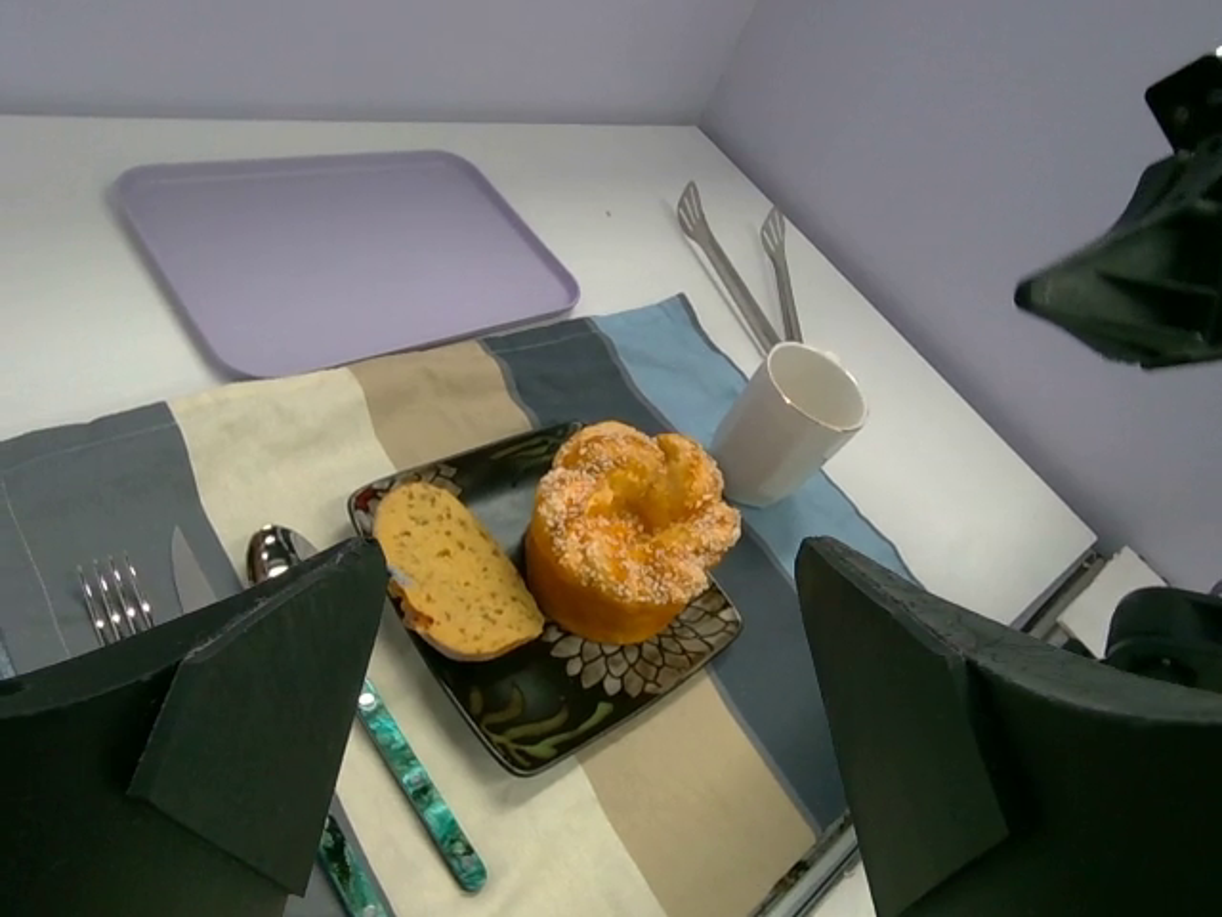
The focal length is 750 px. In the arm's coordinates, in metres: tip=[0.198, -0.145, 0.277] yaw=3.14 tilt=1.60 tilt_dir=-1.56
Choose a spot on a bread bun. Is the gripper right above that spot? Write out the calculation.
Bread bun: at (627, 528)
Where the gripper would land: (385, 862)
Gap right in the picture ~ 0.098 m
Gap up in the picture ~ 0.173 m
Picture right, in the arm's axes = (cos(yaw), sin(yaw)) = (cos(3.14), sin(3.14)) = (-1.000, 0.002)
Picture up, in the arm's axes = (-sin(yaw), cos(yaw)) = (-0.002, -1.000)
Move = gap right * picture right + gap up * picture up = 0.098 * (-1.000, 0.002) + 0.173 * (-0.002, -1.000) = (-0.098, -0.173) m
Goal = tip + move = (0.198, -0.145) + (-0.098, -0.173) = (0.100, -0.318) m
Distance to move = sqrt((-0.098)**2 + (-0.173)**2) = 0.199 m
Lined up (within 0.02 m)? 0.199 >= 0.02, so no
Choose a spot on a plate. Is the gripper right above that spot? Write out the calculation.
Plate: at (552, 696)
Where the gripper would land: (385, 862)
Gap right in the picture ~ 0.074 m
Gap up in the picture ~ 0.090 m
Picture right, in the arm's axes = (cos(yaw), sin(yaw)) = (cos(3.14), sin(3.14)) = (-1.000, 0.002)
Picture up, in the arm's axes = (-sin(yaw), cos(yaw)) = (-0.002, -1.000)
Move = gap right * picture right + gap up * picture up = 0.074 * (-1.000, 0.002) + 0.090 * (-0.002, -1.000) = (-0.074, -0.090) m
Goal = tip + move = (0.198, -0.145) + (-0.074, -0.090) = (0.124, -0.235) m
Distance to move = sqrt((-0.074)**2 + (-0.090)**2) = 0.117 m
Lined up (within 0.02 m)? 0.117 >= 0.02, so no
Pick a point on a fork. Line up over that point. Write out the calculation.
Fork: at (113, 597)
Where the gripper would land: (385, 862)
Gap right in the picture ~ -0.152 m
Gap up in the picture ~ 0.105 m
Picture right, in the arm's axes = (cos(yaw), sin(yaw)) = (cos(3.14), sin(3.14)) = (-1.000, 0.002)
Picture up, in the arm's axes = (-sin(yaw), cos(yaw)) = (-0.002, -1.000)
Move = gap right * picture right + gap up * picture up = -0.152 * (-1.000, 0.002) + 0.105 * (-0.002, -1.000) = (0.152, -0.105) m
Goal = tip + move = (0.198, -0.145) + (0.152, -0.105) = (0.350, -0.250) m
Distance to move = sqrt(0.152**2 + (-0.105)**2) = 0.185 m
Lined up to begin with (within 0.02 m)? 0.185 >= 0.02, so no
